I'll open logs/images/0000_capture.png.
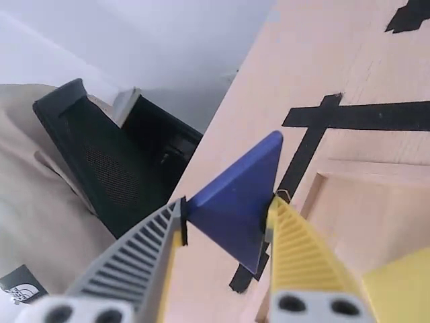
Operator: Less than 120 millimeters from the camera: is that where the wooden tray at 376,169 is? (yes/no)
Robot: No.
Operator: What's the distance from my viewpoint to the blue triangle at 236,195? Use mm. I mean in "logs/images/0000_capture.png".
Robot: About 119 millimeters.
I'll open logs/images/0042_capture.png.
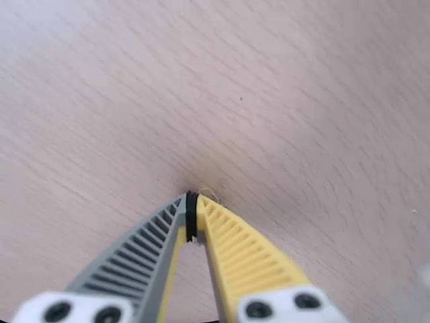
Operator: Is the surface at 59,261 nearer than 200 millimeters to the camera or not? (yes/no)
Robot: Yes.
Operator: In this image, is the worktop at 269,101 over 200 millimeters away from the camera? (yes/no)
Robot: No.
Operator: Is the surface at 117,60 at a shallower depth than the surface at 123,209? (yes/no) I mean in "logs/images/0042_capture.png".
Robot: Yes.
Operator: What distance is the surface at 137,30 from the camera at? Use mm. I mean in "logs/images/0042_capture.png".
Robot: About 86 millimeters.
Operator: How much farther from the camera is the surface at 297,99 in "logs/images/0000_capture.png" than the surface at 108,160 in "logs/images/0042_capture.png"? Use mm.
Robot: 164 millimeters.
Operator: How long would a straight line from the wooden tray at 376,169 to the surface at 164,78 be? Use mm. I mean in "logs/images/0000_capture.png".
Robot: About 980 millimeters.
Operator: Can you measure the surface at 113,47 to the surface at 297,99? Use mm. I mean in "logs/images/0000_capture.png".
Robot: About 875 millimeters.
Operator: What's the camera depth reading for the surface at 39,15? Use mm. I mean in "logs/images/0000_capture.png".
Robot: About 944 millimeters.
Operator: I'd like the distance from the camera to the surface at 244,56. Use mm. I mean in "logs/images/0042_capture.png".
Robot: About 91 millimeters.
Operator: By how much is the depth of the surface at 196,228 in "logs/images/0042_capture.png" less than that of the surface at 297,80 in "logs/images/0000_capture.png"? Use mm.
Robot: 173 millimeters.
